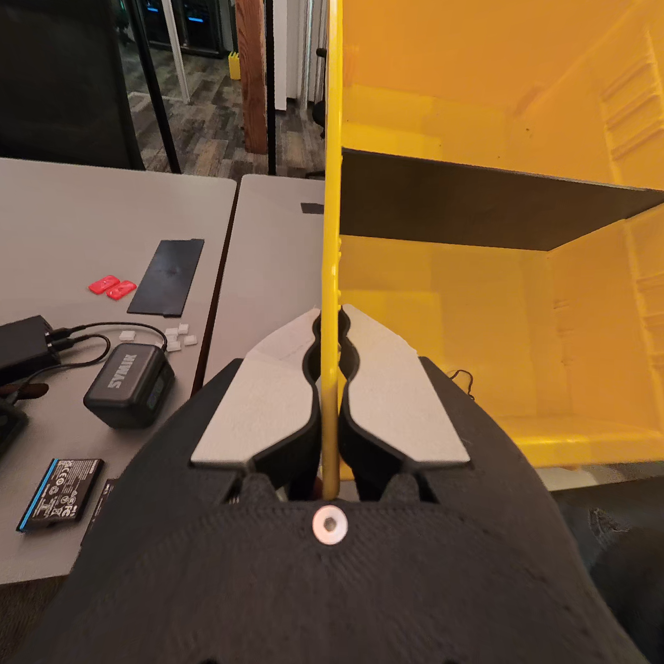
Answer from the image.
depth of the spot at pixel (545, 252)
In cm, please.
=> 21.8
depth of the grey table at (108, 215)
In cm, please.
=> 53.5
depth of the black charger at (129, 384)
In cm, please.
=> 27.1
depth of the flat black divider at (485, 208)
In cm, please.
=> 17.2
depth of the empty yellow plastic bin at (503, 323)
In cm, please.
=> 20.6
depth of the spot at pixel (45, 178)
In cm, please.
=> 58.7
